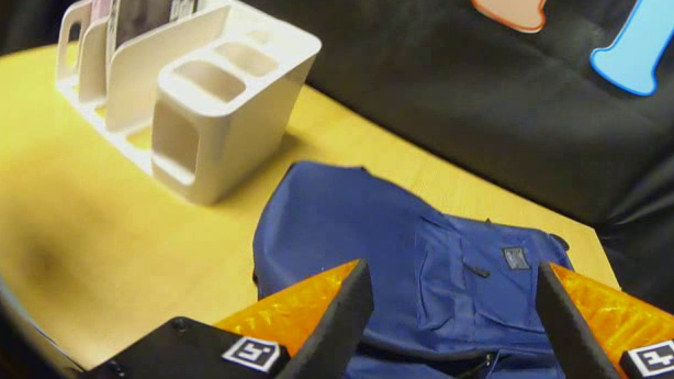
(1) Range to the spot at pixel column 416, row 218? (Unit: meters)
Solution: 0.41 m
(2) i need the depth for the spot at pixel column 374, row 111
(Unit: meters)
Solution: 0.73 m
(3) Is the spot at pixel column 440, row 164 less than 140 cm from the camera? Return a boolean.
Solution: true
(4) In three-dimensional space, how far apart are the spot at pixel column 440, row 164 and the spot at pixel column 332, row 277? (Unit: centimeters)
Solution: 62 cm
